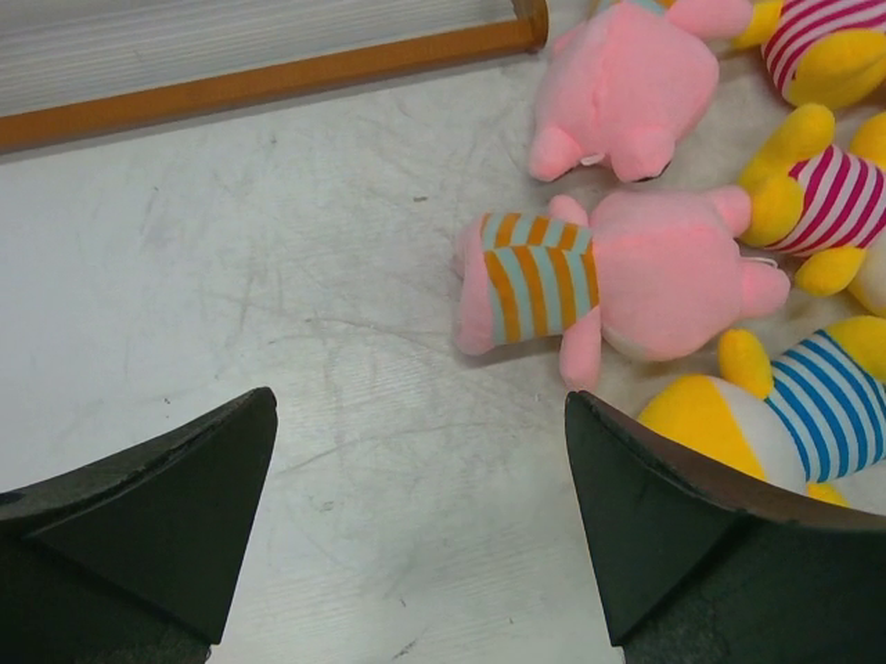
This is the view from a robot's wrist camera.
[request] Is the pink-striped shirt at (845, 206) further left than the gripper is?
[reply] No
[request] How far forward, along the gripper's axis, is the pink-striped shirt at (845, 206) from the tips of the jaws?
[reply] Looks like 19.8 cm.
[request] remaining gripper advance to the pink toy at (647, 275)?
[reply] The pink toy at (647, 275): 14.7 cm.
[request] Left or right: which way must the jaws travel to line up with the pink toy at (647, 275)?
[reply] Right, no doubt.
